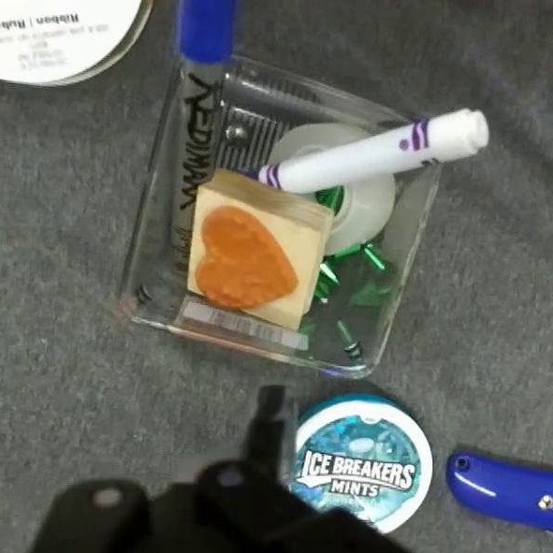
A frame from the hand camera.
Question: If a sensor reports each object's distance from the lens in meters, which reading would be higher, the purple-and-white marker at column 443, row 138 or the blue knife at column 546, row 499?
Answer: The blue knife

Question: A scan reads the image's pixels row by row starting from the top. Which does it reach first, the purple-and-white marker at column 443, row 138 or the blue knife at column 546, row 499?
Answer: The purple-and-white marker

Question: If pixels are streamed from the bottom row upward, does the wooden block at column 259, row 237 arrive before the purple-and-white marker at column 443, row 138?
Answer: Yes

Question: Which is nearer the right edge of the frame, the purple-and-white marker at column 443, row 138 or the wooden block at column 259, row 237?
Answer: The purple-and-white marker

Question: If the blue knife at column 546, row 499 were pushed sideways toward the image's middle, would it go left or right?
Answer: Left

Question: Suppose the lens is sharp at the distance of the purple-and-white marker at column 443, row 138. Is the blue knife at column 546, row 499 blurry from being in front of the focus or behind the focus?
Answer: Behind the focus

